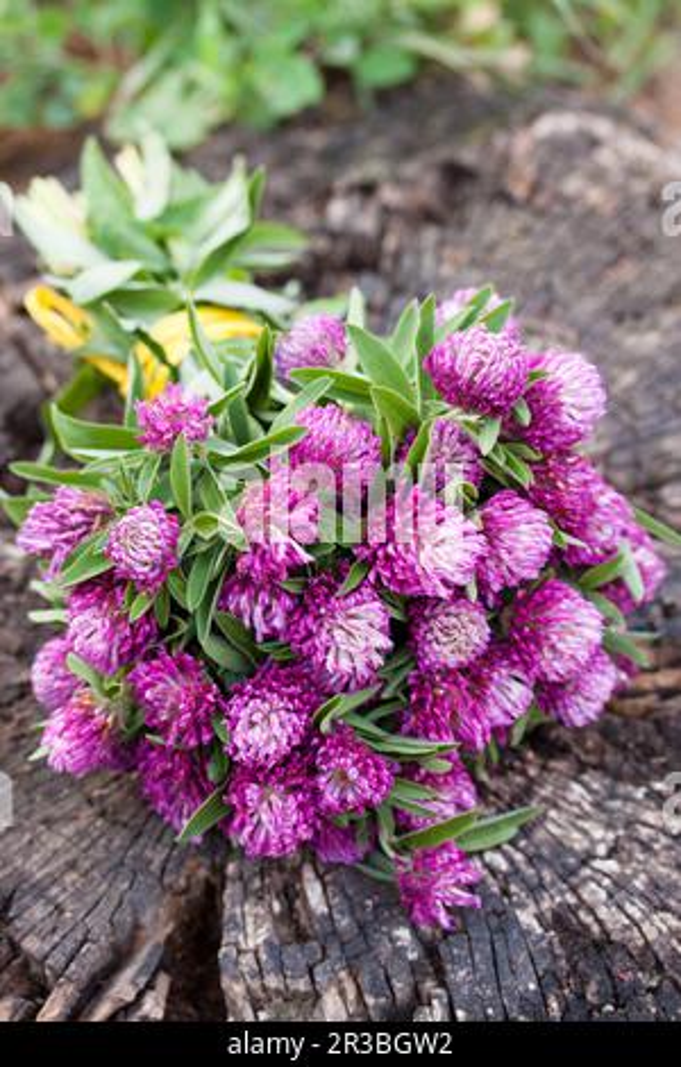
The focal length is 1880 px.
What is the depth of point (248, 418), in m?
0.553
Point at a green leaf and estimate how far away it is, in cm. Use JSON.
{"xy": [114, 212], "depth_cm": 67.1}
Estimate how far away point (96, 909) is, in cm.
54.7
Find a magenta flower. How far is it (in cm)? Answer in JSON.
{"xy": [421, 545], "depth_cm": 51.6}
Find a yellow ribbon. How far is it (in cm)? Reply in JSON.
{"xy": [162, 334], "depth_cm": 62.3}
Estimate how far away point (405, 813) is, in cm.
54.9
